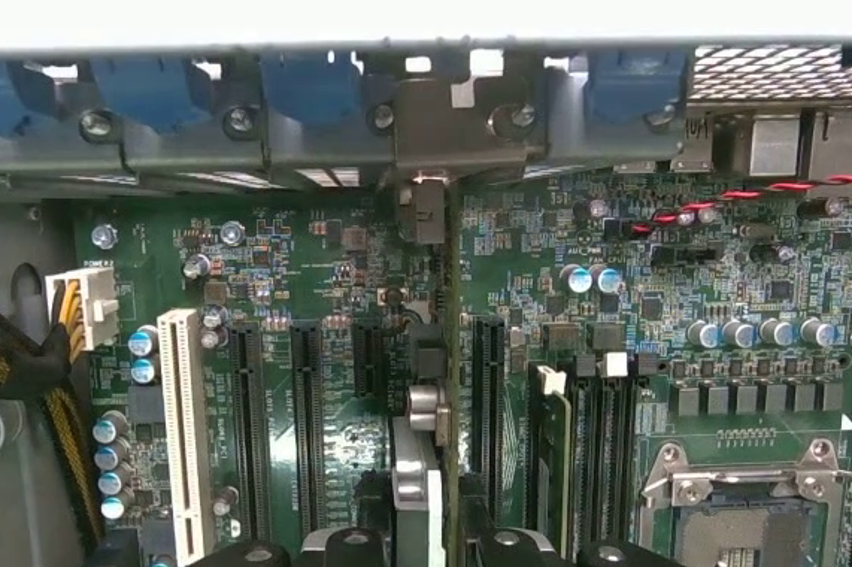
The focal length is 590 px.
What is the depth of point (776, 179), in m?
0.175
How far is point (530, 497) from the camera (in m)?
0.209
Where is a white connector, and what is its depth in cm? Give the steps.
Position in the image: (97, 282)
Opposite edges: (77, 269), (91, 350)
Size in the image = √((91 - 77)² + (350 - 269)²) = 82 px
Physical size ≈ 2.4 cm
Distance from the camera = focal length × physical size / size in the image = 590 × 2.4 / 82 = 17.3 cm
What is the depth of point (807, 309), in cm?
20.5
